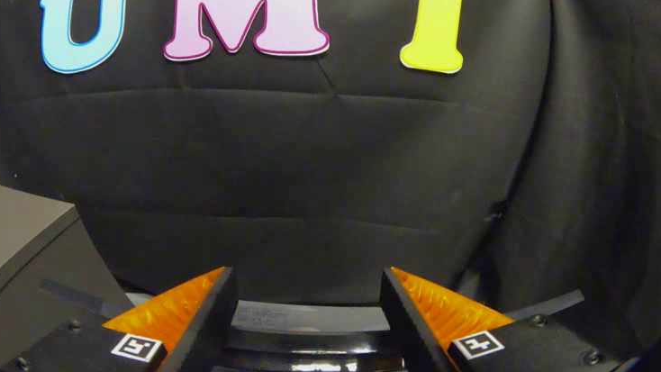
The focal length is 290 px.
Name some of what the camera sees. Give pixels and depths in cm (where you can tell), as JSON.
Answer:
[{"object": "washing machine", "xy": [303, 357]}, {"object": "grey panel", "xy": [303, 318]}, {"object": "black cloth wall", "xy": [285, 167], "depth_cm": 64.5}]

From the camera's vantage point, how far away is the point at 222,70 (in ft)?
1.736

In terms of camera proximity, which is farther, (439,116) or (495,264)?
(495,264)

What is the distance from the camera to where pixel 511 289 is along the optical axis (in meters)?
0.706

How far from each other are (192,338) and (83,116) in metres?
0.771

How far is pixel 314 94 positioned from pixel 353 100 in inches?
3.19

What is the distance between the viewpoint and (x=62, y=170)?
590 millimetres

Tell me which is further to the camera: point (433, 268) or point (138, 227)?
point (433, 268)

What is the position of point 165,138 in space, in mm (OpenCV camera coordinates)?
(-375, -119, 588)

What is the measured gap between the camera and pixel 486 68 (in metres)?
0.560

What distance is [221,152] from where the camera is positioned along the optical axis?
2.025 feet

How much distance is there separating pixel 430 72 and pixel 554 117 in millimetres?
367

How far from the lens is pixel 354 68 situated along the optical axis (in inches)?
21.54

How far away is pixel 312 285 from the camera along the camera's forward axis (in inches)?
32.71

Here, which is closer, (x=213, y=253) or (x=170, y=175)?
(x=170, y=175)

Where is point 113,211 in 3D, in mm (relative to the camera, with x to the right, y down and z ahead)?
(-601, 97, 665)

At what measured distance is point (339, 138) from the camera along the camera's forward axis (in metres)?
0.620

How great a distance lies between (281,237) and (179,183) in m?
0.297
